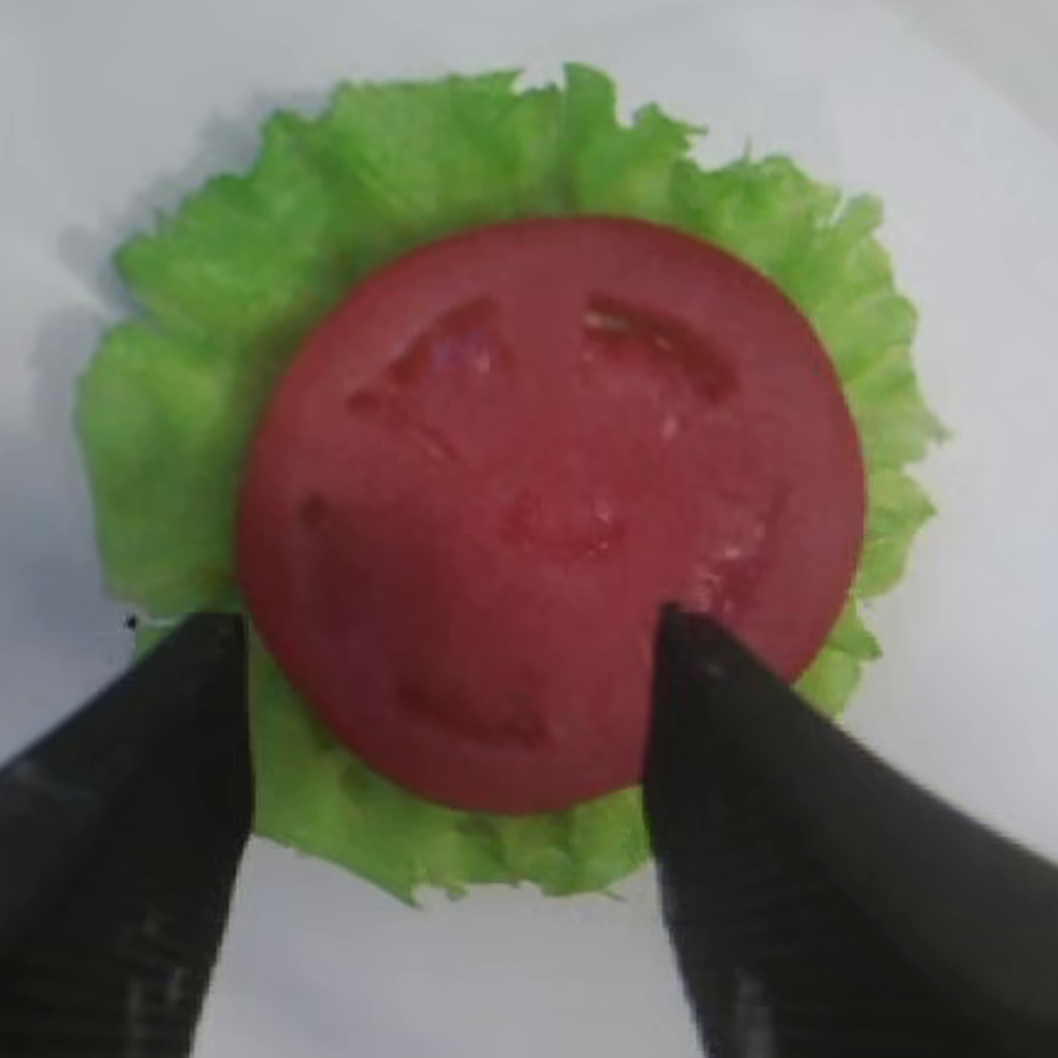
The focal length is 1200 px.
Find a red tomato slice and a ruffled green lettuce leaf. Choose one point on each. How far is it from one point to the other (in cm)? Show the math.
Red tomato slice: at (557, 426), depth: about 15.7 cm
Ruffled green lettuce leaf: at (397, 168), depth: about 16.5 cm
Gap in the image plane: about 4.2 cm
Depth gap = 16.5 - 15.7 = 0.8 cm
Total distance = sqrt(gap in the image plane^2 + depth gap^2) = sqrt(4.2^2 + 0.8^2) = 4.3 cm
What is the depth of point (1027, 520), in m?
0.202
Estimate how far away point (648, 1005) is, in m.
0.206
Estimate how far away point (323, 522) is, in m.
0.157
